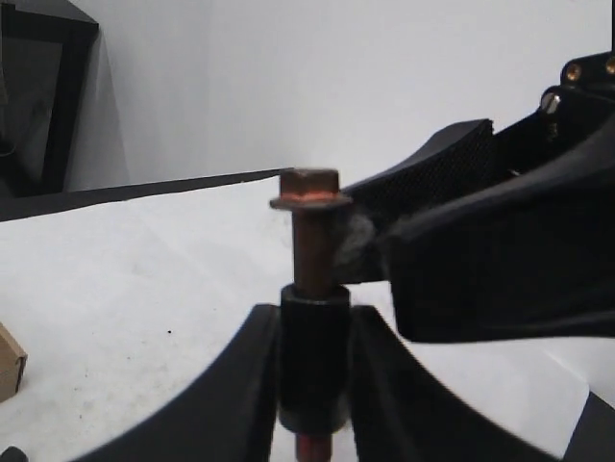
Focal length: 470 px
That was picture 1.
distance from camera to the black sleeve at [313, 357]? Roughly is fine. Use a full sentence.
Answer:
The image puts the black sleeve at [313, 357] at a depth of 11 centimetres.
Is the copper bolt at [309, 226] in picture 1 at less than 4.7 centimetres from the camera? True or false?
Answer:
False
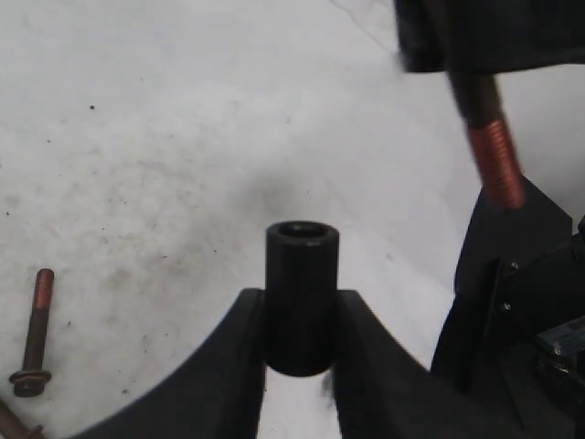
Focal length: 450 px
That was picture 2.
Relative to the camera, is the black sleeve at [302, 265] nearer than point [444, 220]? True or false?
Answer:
True
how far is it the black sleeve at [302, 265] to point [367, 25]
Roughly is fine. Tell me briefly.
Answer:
The black sleeve at [302, 265] and point [367, 25] are 69 centimetres apart.
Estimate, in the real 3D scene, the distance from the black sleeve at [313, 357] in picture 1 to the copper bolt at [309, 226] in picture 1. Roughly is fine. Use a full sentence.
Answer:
The vector from the black sleeve at [313, 357] in picture 1 to the copper bolt at [309, 226] in picture 1 has a length of 3 centimetres.
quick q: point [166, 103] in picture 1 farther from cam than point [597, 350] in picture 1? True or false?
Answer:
True
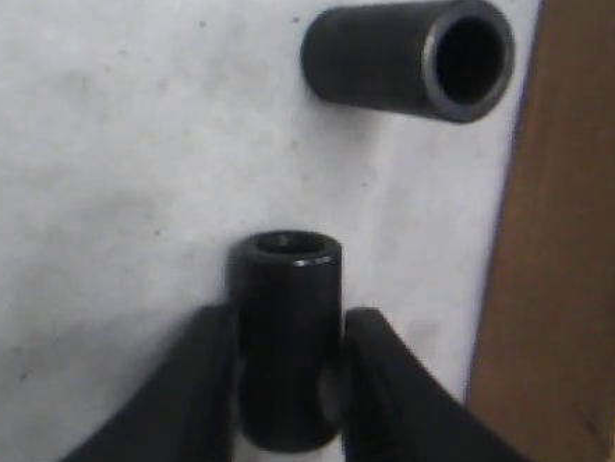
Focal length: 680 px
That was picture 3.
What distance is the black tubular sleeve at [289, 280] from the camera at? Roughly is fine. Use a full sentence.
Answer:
The distance between the lens and the black tubular sleeve at [289, 280] is 11 centimetres.
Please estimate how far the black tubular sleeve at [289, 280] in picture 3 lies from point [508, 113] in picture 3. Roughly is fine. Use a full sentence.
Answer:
The 3D distance between the black tubular sleeve at [289, 280] in picture 3 and point [508, 113] in picture 3 comes to 6 centimetres.
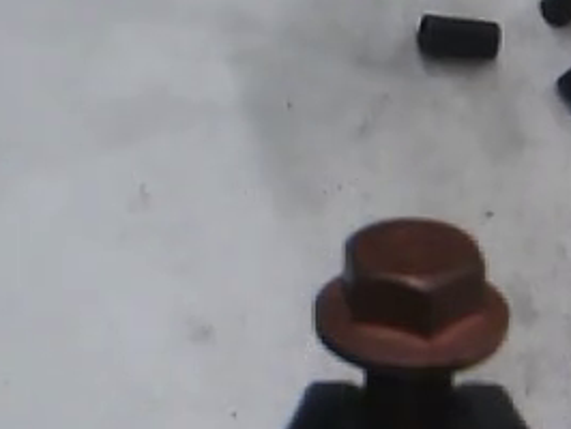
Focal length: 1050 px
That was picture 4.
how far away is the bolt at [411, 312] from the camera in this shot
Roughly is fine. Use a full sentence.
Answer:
Along the camera's viewing axis, the bolt at [411, 312] is 10 centimetres out.
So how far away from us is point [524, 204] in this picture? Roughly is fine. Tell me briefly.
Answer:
Point [524, 204] sits 45 centimetres from the camera.
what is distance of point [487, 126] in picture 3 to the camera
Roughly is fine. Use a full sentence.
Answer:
The distance between the lens and point [487, 126] in picture 3 is 14 centimetres.
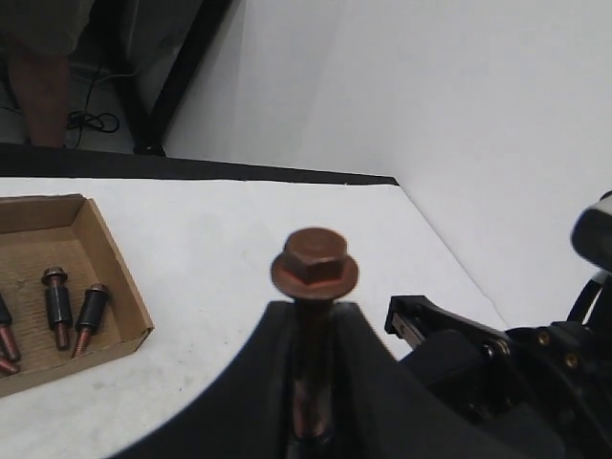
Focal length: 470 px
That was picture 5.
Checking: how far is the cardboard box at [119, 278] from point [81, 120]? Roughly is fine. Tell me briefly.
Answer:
The cardboard box at [119, 278] and point [81, 120] are 152 centimetres apart.
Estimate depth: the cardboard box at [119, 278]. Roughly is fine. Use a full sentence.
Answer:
Along the camera's viewing axis, the cardboard box at [119, 278] is 43 centimetres out.
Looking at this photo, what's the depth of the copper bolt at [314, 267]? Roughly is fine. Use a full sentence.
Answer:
The distance from the camera to the copper bolt at [314, 267] is 10 centimetres.
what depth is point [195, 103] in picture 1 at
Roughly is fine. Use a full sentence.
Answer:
Point [195, 103] in picture 1 lies at roughly 110 centimetres from the camera.
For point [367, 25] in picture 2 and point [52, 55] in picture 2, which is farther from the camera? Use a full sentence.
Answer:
Of the pair point [367, 25] in picture 2 and point [52, 55] in picture 2, the one farther out is point [367, 25] in picture 2.
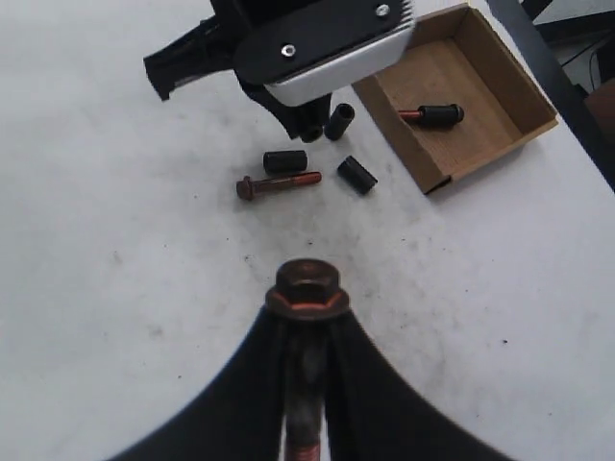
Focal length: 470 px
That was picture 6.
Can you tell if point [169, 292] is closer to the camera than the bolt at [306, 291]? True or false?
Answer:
False
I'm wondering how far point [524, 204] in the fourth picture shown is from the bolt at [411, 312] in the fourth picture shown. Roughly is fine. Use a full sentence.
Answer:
A string stretched from the bolt at [411, 312] in the fourth picture shown to point [524, 204] in the fourth picture shown would measure 36 centimetres.
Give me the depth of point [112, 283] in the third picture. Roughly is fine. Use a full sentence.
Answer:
The estimated depth of point [112, 283] in the third picture from the camera is 11 centimetres.
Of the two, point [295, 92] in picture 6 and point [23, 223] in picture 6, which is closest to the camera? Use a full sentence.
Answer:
Between point [23, 223] in picture 6 and point [295, 92] in picture 6, the nearer to the camera turns out to be point [295, 92] in picture 6.
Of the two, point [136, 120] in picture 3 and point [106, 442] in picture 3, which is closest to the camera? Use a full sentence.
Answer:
Weighing point [136, 120] in picture 3 against point [106, 442] in picture 3 for camera distance, the nearer is point [106, 442] in picture 3.
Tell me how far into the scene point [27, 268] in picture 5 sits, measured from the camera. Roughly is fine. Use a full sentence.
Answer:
The camera sees point [27, 268] in picture 5 at a depth of 42 centimetres.
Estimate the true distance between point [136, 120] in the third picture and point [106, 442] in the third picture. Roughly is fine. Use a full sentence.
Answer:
The Euclidean distance from point [136, 120] in the third picture to point [106, 442] in the third picture measures 5 centimetres.
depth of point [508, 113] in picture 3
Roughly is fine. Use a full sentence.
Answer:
The image puts point [508, 113] in picture 3 at a depth of 14 centimetres.
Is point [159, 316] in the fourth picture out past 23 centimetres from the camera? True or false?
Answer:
True
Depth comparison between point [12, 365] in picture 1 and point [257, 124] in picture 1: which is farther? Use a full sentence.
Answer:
Seen from the camera, of point [12, 365] in picture 1 and point [257, 124] in picture 1 the further one is point [257, 124] in picture 1.
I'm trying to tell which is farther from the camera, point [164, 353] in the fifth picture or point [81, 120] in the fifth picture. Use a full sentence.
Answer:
In terms of distance to the camera, between point [164, 353] in the fifth picture and point [81, 120] in the fifth picture the larger belongs to point [81, 120] in the fifth picture.
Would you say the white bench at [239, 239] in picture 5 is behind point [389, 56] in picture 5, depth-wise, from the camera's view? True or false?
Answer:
False
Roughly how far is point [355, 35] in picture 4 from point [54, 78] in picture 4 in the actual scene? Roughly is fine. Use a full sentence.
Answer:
Measured in 3D, the distance from point [355, 35] in picture 4 to point [54, 78] in picture 4 is 13 centimetres.
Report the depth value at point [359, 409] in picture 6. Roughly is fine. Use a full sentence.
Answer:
The distance from the camera to point [359, 409] in picture 6 is 7 centimetres.
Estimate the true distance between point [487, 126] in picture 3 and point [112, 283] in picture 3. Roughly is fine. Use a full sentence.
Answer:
The direct distance between point [487, 126] in picture 3 and point [112, 283] in picture 3 works out to 8 centimetres.
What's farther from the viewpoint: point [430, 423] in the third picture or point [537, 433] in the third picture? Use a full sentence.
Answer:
Comparing how far point [430, 423] in the third picture and point [537, 433] in the third picture are from the camera, the farther is point [537, 433] in the third picture.
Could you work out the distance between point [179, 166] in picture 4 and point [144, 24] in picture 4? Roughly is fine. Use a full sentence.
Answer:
As the crow flies, point [179, 166] in picture 4 to point [144, 24] in picture 4 is 6 centimetres.
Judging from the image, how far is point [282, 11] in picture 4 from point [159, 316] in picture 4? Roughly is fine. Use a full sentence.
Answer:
distance from point [282, 11] in picture 4 to point [159, 316] in picture 4 is roughly 14 centimetres
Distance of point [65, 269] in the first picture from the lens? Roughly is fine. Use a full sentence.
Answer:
Looking through the camera, point [65, 269] in the first picture is about 50 centimetres away.
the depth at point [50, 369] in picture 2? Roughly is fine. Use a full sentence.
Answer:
Along the camera's viewing axis, point [50, 369] in picture 2 is 26 centimetres out.
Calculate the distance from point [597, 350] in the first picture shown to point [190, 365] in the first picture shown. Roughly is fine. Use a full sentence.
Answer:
distance from point [597, 350] in the first picture shown to point [190, 365] in the first picture shown is roughly 58 centimetres
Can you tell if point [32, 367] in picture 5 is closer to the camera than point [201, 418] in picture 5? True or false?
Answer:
False
